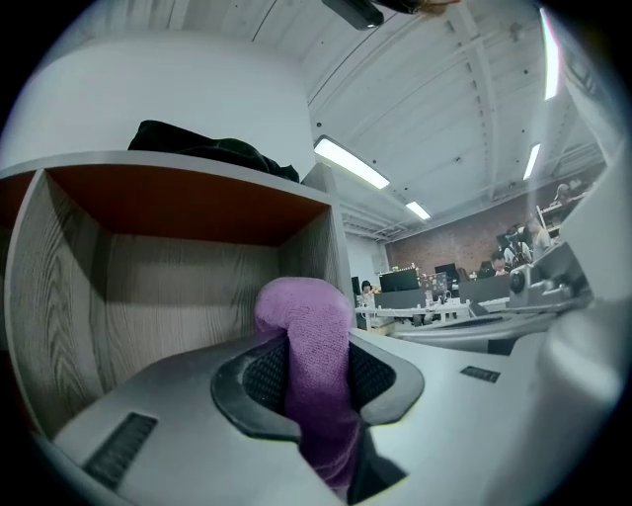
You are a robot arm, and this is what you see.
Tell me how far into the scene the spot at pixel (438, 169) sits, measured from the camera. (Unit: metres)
2.030 metres
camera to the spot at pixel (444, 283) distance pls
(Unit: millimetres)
1651 millimetres
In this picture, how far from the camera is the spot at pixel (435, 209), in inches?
135.0 inches
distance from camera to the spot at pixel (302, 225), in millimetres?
164 millimetres
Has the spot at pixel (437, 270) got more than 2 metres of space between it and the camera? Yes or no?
yes
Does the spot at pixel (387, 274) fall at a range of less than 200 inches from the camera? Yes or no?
yes
